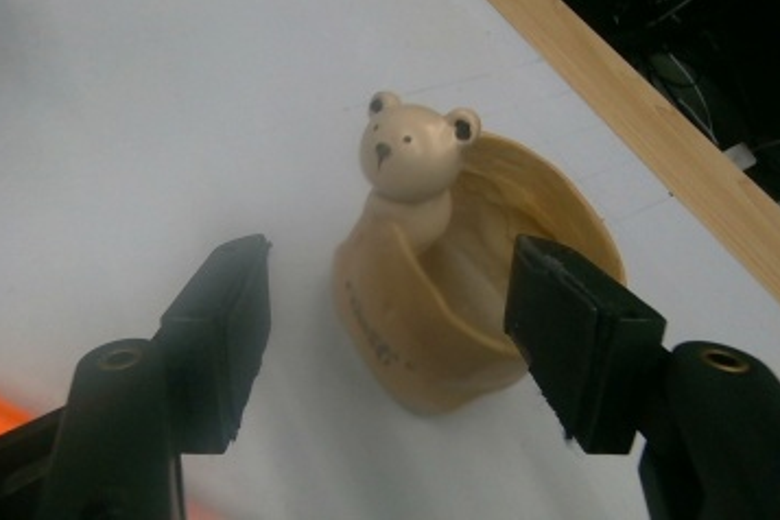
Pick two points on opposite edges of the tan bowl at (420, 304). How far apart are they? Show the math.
Real span ≈ 9.2 cm
Opposite edges: (361, 355), (583, 199)
Span in the image = √((583 − 361)² + (355 − 199)²) = 271 px
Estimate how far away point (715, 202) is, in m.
0.299
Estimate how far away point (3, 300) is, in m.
0.180
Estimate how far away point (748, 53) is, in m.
1.310
